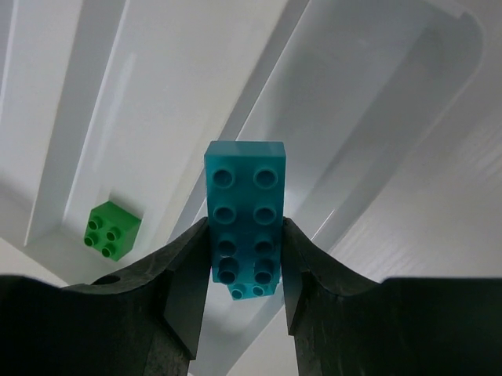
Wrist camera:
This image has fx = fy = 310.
- Sweeping the cyan-blue lego at (245, 170) farther from the green square brick at (112, 229): fingers go on which side of the cyan-blue lego at (245, 170), left or right, in the camera view?
= left
- For someone behind the camera facing the same way, is the green square brick at (112, 229) on their left-hand side?
= yes
